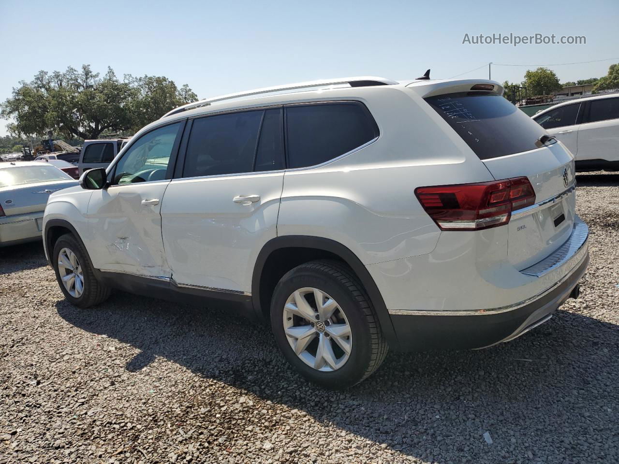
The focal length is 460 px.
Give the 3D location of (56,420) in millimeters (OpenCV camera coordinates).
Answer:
(-1594, 1186, 2889)

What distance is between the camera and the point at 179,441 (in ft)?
8.52

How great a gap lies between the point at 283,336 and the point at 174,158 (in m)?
1.74

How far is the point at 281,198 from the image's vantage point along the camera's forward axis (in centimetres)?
287

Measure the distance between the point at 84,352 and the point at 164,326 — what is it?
0.68 metres

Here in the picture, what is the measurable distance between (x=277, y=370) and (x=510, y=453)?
1.58 metres

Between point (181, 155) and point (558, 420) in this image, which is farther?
point (181, 155)

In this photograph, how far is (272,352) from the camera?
11.6 feet

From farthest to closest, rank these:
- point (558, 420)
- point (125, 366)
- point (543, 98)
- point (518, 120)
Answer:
1. point (543, 98)
2. point (125, 366)
3. point (518, 120)
4. point (558, 420)

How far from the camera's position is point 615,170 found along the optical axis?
911 centimetres

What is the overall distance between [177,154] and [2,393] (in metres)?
2.14

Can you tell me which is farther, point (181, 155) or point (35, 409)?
point (181, 155)

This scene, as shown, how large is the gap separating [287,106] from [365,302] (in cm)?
143

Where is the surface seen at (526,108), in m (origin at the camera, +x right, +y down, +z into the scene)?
(14.75, -8.41, 31.12)

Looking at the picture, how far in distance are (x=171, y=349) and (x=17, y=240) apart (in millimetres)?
4939

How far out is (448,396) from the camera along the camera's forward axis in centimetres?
280

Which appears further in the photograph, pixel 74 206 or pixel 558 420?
pixel 74 206

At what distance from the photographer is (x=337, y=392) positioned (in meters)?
2.94

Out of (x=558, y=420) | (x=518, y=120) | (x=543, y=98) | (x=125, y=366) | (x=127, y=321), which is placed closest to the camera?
(x=558, y=420)

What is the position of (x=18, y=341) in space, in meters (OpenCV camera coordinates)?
(-2.62, 0.99, 4.13)

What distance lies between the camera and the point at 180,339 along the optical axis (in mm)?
3910

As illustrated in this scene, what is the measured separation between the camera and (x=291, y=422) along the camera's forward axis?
269cm

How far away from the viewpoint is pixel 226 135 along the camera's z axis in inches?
135
